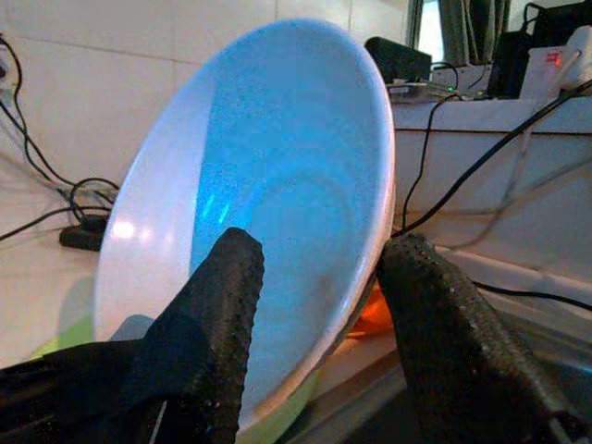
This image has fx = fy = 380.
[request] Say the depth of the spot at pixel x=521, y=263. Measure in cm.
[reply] It's about 47.2 centimetres away.
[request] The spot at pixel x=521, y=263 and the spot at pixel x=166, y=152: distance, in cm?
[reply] 45.3 centimetres or so.
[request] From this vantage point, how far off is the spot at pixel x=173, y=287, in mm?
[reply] Depth: 211 millimetres.
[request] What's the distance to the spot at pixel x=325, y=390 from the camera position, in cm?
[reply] Estimated at 30.6 centimetres.
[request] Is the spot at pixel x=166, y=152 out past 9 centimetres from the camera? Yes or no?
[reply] Yes
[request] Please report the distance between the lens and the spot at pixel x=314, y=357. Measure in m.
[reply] 0.094 metres from the camera.
